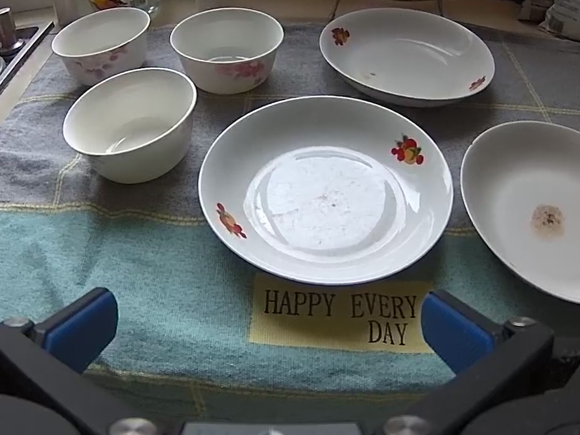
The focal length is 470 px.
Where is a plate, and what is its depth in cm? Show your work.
Position in the image: (322, 189)
Endpoints: (198, 190), (453, 190)
Apparent size = 453 − 198 = 255 px
Real size ≈ 18.1 cm
Distance = focal length × real size / apparent size = 470 × 18.1 / 255 = 33.4 cm
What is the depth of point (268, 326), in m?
0.286
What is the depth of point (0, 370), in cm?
8.0
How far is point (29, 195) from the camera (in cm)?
37.2
